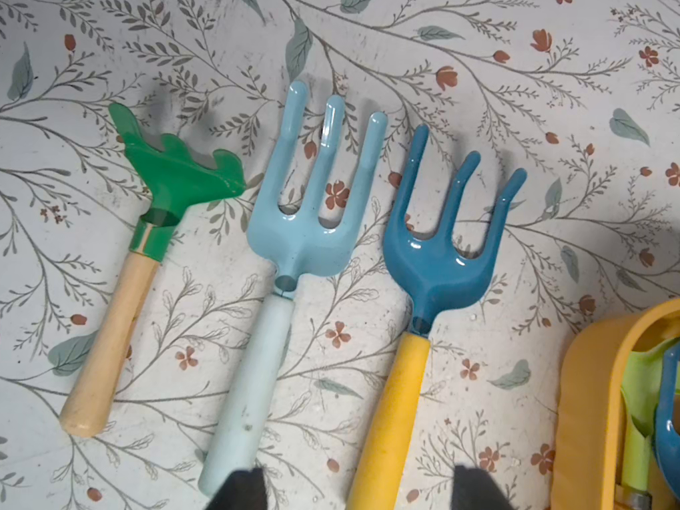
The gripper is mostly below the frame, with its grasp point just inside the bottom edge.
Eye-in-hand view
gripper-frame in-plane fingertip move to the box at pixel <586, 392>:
right by 0.128 m, then down by 0.093 m
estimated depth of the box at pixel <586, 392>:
0.246 m
